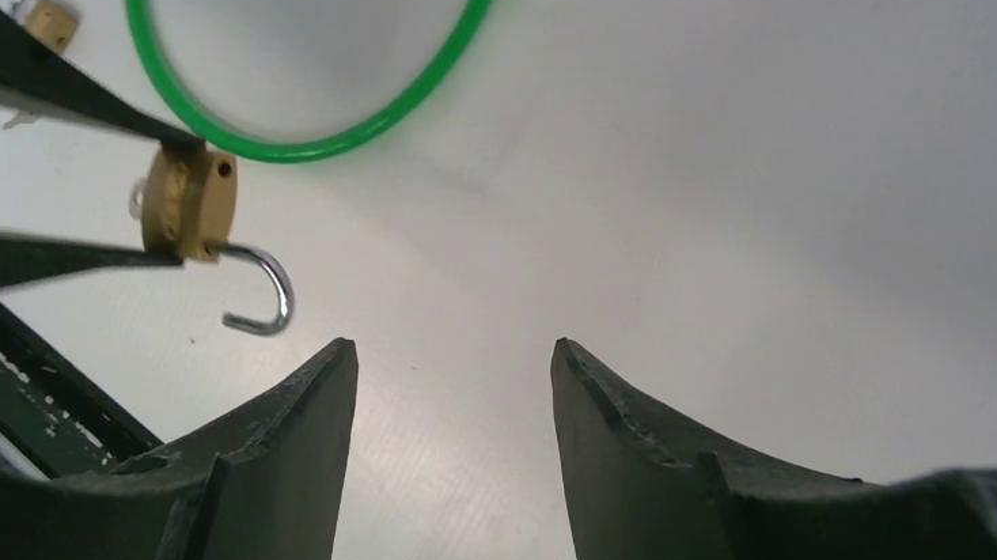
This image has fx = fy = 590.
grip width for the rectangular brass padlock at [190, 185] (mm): 40
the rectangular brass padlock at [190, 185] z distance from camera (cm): 24.2
